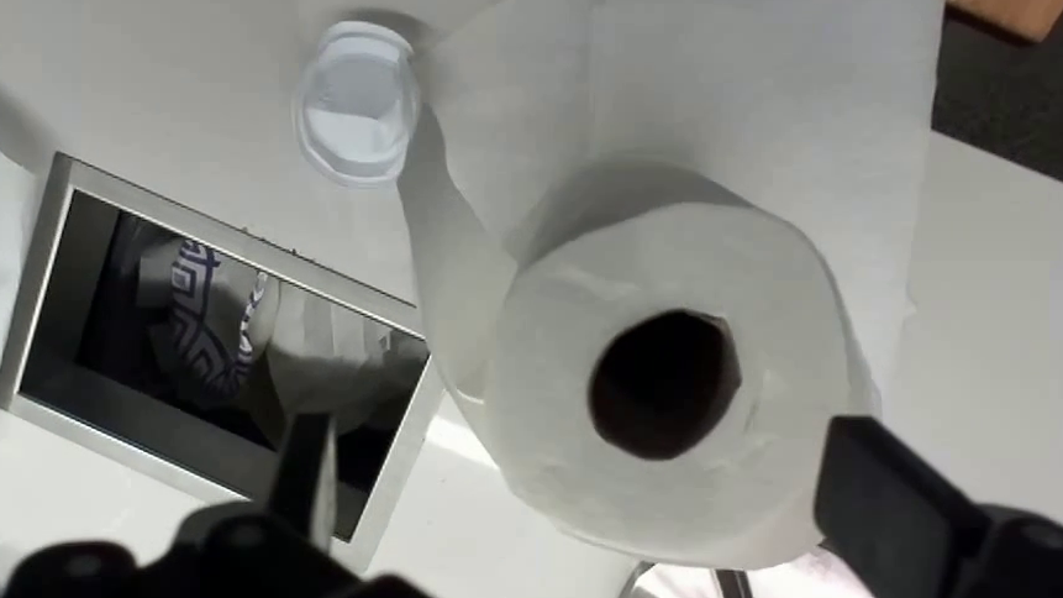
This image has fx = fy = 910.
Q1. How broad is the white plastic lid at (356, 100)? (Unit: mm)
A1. Approximately 71 mm

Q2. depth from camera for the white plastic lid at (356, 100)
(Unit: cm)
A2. Approximately 52.2 cm

